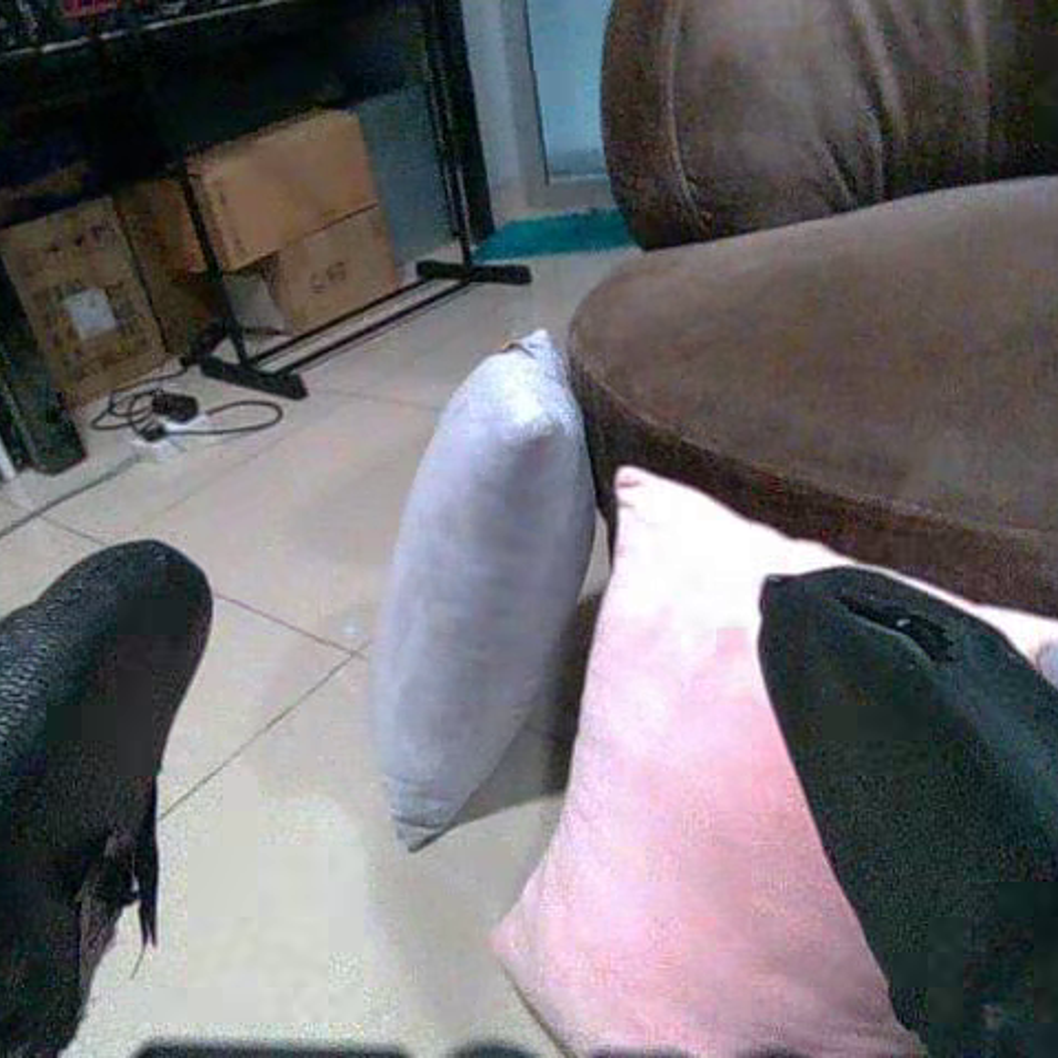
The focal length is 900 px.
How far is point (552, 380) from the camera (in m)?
0.72
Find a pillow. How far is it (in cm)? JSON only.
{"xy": [499, 516], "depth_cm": 66.6}
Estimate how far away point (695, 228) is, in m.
0.81
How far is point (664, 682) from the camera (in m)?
0.52
